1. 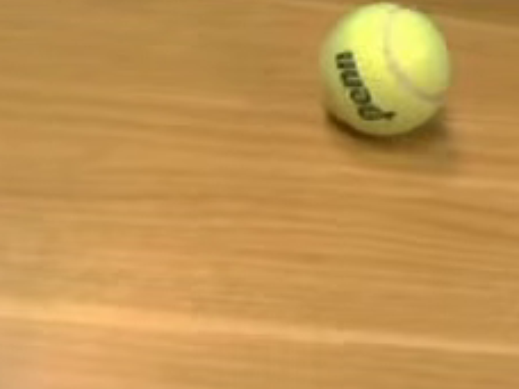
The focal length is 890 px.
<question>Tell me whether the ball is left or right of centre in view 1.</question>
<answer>Right.</answer>
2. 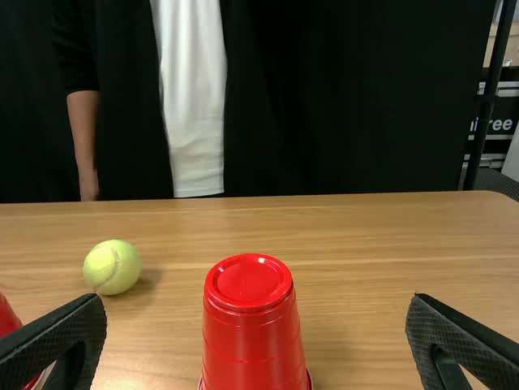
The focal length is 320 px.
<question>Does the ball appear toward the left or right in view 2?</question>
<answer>Left.</answer>
